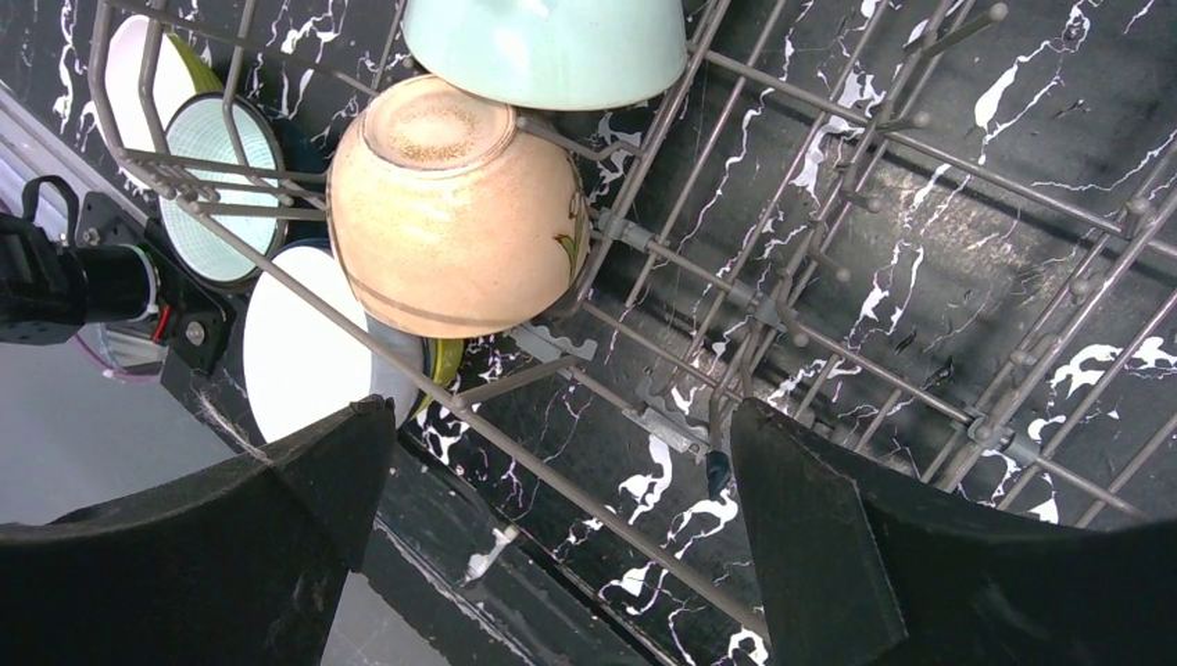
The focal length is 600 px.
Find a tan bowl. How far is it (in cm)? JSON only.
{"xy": [455, 197], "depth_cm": 21.5}
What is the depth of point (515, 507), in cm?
39.5
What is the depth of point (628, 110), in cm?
32.7
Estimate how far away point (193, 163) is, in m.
0.284
